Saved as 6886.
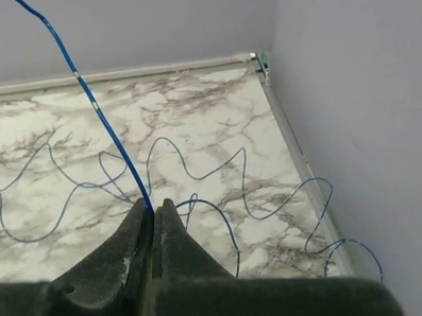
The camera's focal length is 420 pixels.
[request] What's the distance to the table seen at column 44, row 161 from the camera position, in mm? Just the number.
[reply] 542
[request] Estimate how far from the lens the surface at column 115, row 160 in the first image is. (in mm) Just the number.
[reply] 551
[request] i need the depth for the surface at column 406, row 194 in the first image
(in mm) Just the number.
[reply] 420
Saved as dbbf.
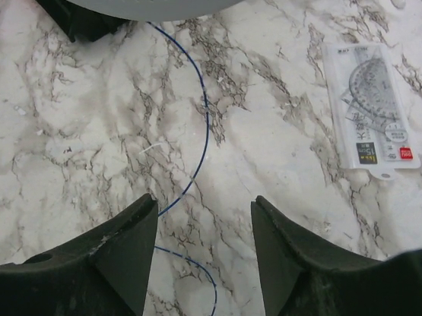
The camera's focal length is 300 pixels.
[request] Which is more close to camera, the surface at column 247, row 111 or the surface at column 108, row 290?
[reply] surface at column 108, row 290
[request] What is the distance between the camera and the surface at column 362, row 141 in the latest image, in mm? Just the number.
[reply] 322
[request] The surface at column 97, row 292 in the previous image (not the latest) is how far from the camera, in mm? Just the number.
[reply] 68
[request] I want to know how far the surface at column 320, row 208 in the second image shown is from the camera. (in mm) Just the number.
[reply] 297
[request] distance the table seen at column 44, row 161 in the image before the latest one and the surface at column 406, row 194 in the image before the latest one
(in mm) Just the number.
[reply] 432
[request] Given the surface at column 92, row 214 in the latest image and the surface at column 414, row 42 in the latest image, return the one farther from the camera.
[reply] surface at column 414, row 42 in the latest image
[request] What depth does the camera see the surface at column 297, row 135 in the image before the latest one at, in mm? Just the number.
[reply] 645
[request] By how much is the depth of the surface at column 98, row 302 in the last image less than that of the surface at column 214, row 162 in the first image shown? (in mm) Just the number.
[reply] 482
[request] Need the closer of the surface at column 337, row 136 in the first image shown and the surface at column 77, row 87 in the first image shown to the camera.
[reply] surface at column 337, row 136 in the first image shown
